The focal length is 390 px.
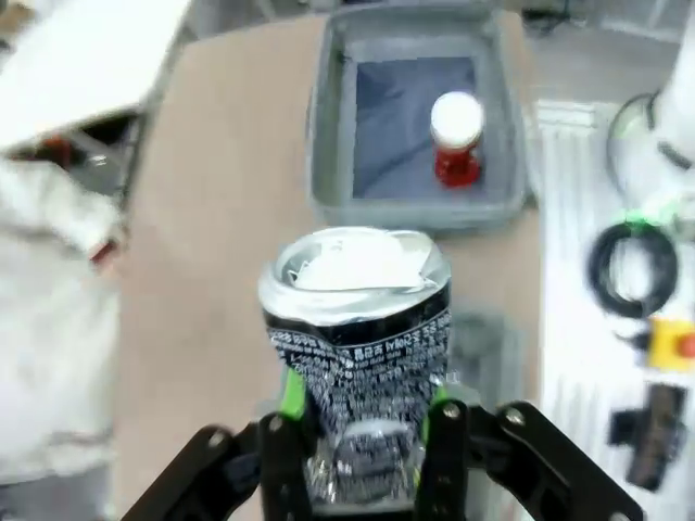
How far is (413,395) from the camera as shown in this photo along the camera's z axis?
114mm

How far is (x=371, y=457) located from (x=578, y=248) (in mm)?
541

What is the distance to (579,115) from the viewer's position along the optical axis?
54.7 centimetres

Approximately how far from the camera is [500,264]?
0.424 meters

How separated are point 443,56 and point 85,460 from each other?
32.48 inches

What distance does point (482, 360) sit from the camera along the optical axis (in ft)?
1.273

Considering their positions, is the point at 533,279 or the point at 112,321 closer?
the point at 533,279

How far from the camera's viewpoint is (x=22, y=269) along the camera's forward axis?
48.1cm

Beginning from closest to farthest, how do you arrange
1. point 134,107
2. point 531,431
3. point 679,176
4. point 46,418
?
point 531,431
point 679,176
point 46,418
point 134,107

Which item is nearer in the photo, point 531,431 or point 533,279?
point 531,431

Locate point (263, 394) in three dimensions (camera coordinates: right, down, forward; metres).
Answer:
(-0.105, 0.159, 0.466)

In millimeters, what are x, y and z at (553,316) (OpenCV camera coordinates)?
(301, 73, 521)

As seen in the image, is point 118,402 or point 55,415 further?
point 118,402

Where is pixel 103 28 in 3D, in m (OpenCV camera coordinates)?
(-0.682, -0.664, 0.804)

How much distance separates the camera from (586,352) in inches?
19.59

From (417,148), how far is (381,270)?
1.278 ft

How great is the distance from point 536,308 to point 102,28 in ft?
3.988

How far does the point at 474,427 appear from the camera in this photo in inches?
3.91

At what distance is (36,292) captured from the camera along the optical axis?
0.488 metres

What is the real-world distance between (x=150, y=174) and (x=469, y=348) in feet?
1.806

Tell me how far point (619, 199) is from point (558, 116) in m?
0.169

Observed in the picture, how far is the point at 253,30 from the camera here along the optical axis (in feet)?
1.943

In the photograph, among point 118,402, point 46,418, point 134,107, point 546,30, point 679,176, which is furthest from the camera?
point 546,30
